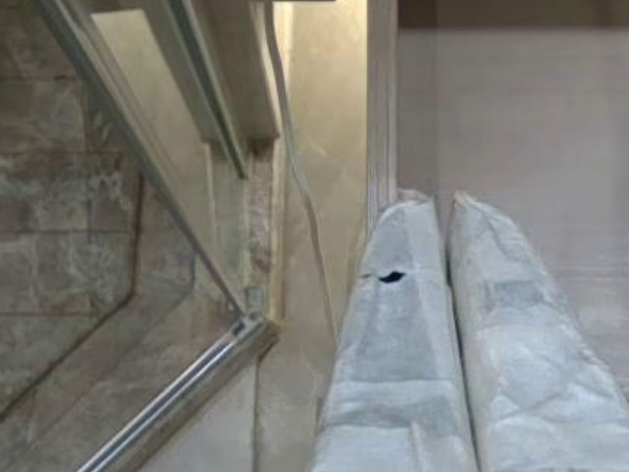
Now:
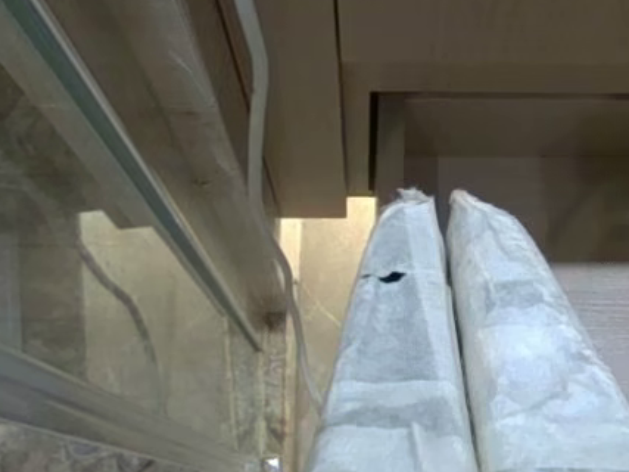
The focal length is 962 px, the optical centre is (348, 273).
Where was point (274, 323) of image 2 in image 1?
[261, 151]
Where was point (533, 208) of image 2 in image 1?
out of view
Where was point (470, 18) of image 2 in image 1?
out of view
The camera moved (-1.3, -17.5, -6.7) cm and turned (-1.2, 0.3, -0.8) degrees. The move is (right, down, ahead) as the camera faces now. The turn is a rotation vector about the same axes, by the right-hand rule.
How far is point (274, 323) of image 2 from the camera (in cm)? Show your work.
Same point in image 1: (261, 151)
Lens distortion: small
Without the rotation = (261, 151) rotated by (1.2, -0.3, 0.8) degrees = (258, 129)
Parallax in y = 129 - 323 = -194 px
Pixels from centre = 129 - 273 = -144 px
Depth = (focal length * move down - pixels from centre * move ahead) / parallax = (962 * (-17.5) - (-144) * (-6.7)) / (-194) = (-16835 - 964.8) / (-194) = -17799.8 / (-194) = 91.8 cm
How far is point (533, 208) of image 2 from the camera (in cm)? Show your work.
Same point in image 1: out of view, so can't triangulate
Depth by eye: about 71.9 cm
